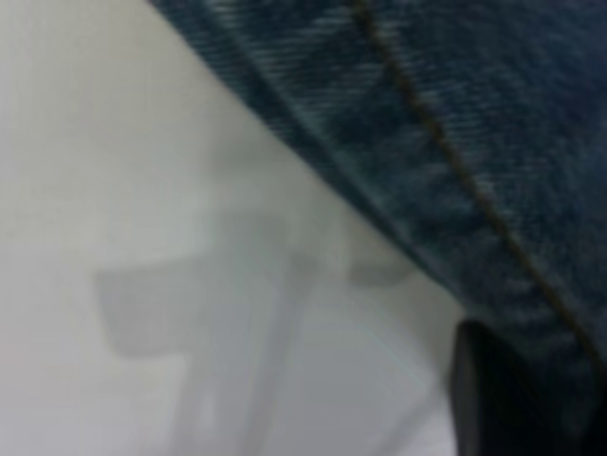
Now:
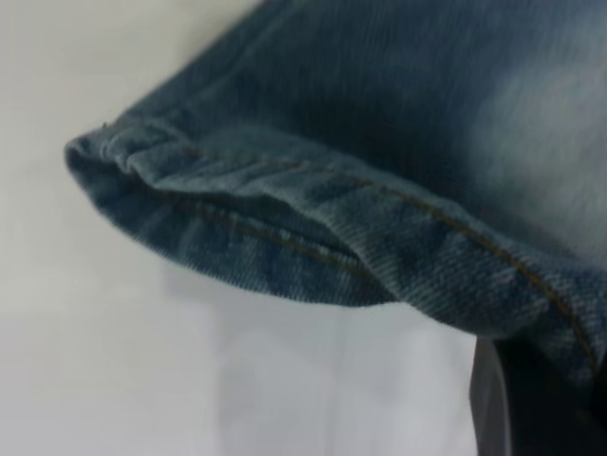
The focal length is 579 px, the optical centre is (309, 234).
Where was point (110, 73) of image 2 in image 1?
out of view
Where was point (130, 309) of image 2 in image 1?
out of view
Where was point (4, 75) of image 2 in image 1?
out of view
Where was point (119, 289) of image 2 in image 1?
out of view
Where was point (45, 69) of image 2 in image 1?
out of view
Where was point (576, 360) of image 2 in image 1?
on the gripper
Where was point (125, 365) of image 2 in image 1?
out of view
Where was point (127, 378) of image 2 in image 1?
out of view
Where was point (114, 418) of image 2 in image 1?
out of view
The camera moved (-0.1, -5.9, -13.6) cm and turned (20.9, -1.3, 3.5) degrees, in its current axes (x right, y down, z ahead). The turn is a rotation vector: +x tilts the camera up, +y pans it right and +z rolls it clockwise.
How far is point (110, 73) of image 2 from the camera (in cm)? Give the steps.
In image 1: out of view, so can't triangulate
Estimated depth ≈ 25.5 cm
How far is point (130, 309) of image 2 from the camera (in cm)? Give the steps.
In image 1: out of view, so can't triangulate
Estimated depth ≈ 27.4 cm
